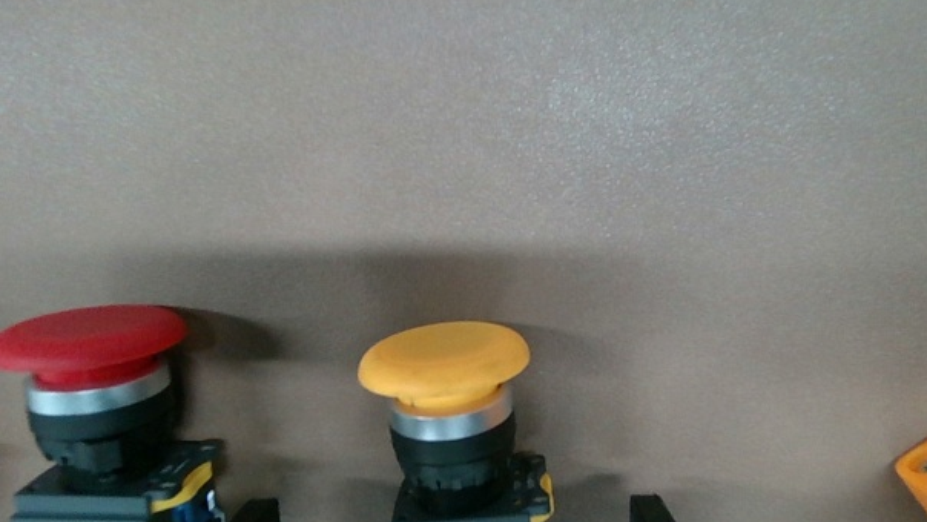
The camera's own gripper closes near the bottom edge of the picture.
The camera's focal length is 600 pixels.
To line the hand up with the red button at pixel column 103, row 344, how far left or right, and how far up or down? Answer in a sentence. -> To center the red button at pixel column 103, row 344 on the tool axis, the gripper moves 7.6 cm left and 5.2 cm up.
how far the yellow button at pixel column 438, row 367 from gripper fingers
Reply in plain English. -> Straight-line range from the fingertips to the yellow button at pixel column 438, row 367: 5.7 cm.
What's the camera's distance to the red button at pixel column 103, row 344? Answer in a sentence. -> The red button at pixel column 103, row 344 has a depth from the camera of 13.0 cm.
